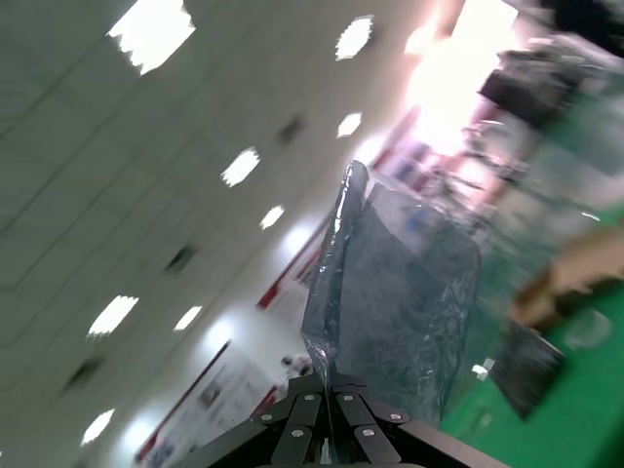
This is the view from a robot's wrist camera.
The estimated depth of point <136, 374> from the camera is 755 centimeters.
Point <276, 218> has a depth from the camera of 849 centimeters.
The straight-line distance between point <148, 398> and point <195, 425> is 122 centimeters.
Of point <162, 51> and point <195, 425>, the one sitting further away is point <195, 425>.
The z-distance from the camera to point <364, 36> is 641 centimeters.
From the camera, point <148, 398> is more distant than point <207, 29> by 472 centimeters.
